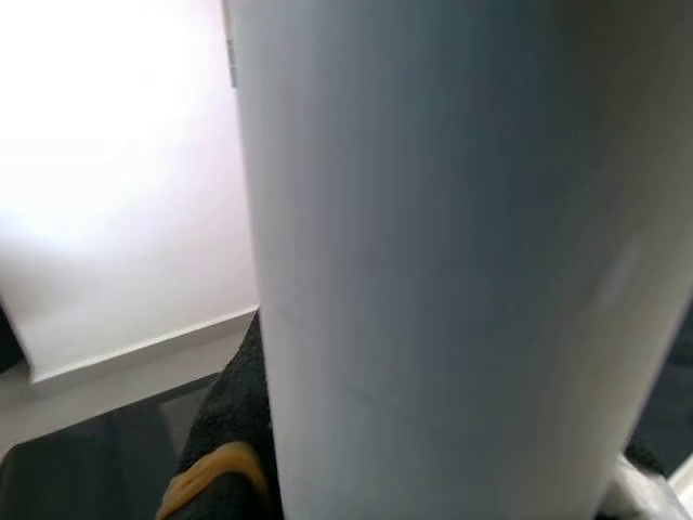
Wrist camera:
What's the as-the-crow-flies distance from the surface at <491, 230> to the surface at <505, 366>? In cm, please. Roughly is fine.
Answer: 2 cm.
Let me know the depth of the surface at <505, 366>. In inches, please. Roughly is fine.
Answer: 2 in.
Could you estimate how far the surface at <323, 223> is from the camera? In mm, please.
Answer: 50 mm.
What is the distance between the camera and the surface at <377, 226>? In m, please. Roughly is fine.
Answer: 0.05 m.
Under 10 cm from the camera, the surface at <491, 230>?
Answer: Yes.
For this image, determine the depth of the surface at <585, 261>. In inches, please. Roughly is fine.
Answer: 2 in.
